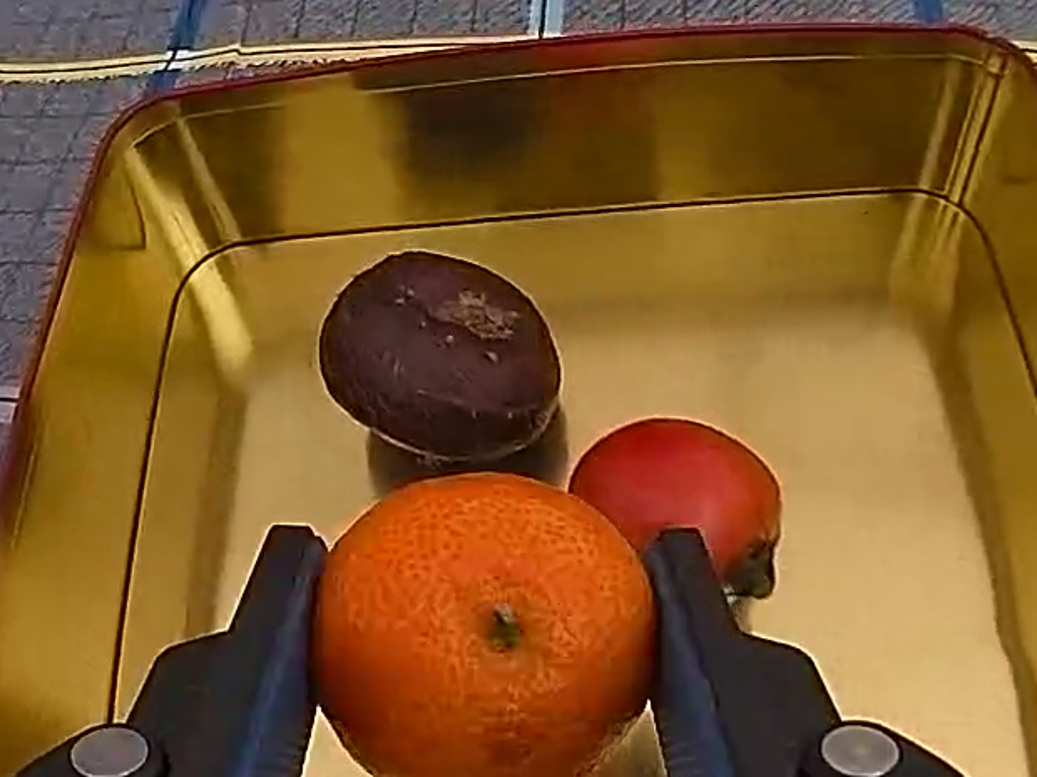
Listing them right to left as the camera sees them, which should I name first, the dark brown fruit at pixel [439, 356] or the red fruit at pixel [688, 497]?
Answer: the red fruit
Would a stick that only spans the distance from the camera to the dark brown fruit at pixel [439, 356] be long enough to touch the mandarin at pixel [484, 637] from the camera?
Answer: yes
In a re-render with exponential distance fog, which would show stronger contrast, the mandarin at pixel [484, 637] or the dark brown fruit at pixel [439, 356]?
Answer: the mandarin
Scanning this photo from bottom to top, which do you reach first, the red fruit at pixel [688, 497] or the dark brown fruit at pixel [439, 356]?
Answer: the red fruit
If the picture were mirrored top-to-bottom, would the dark brown fruit at pixel [439, 356] then sit nearer the top edge than the red fruit at pixel [688, 497]?
Answer: no
If the mandarin at pixel [484, 637] slides right in the image, does the sideways gap between it and the red fruit at pixel [688, 497] get smaller?
Answer: yes
